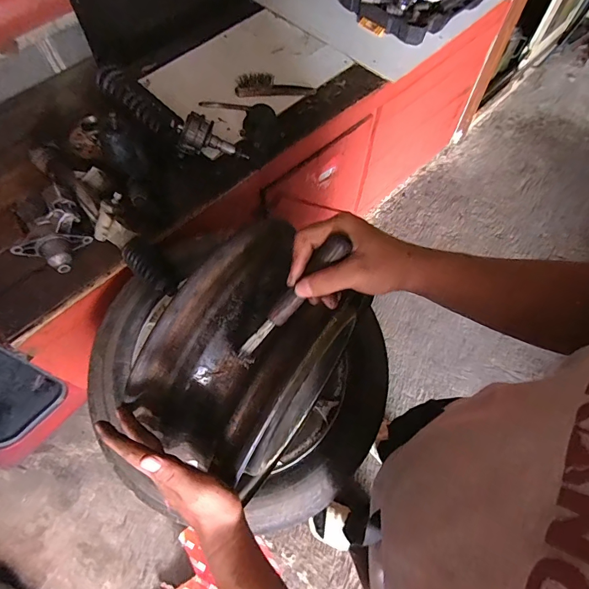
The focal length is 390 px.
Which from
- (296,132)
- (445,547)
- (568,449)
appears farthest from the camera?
(296,132)

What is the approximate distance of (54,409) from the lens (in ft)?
3.992

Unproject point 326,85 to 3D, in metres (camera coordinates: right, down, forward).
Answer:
(0.084, -0.556, 1.033)

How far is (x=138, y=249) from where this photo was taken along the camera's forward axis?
2.462ft

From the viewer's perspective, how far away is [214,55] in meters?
1.087

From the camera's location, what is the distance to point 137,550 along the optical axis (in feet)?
4.136

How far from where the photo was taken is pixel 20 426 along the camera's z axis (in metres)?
1.183

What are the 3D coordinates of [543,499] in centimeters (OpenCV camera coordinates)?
(14.1, 11.6, 22.0)

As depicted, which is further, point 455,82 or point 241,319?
point 455,82

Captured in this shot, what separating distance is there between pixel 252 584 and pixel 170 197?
829mm

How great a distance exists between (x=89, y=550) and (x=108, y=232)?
3.551ft

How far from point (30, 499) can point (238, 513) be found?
1.330 meters

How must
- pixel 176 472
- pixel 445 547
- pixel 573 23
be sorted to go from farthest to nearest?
pixel 573 23, pixel 176 472, pixel 445 547

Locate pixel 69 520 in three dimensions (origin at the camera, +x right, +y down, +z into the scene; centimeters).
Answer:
(-73.3, 73.5, 126.2)

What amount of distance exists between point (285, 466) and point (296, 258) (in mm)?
492

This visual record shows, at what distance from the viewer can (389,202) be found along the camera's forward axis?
166.5 centimetres

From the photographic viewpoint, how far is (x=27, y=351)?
78.5cm

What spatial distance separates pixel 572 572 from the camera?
0.184 meters

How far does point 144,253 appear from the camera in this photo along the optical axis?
0.755 meters

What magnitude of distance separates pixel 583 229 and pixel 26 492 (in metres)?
2.406

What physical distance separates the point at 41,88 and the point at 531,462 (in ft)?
4.306

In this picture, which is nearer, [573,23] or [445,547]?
[445,547]

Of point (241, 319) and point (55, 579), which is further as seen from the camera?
point (55, 579)
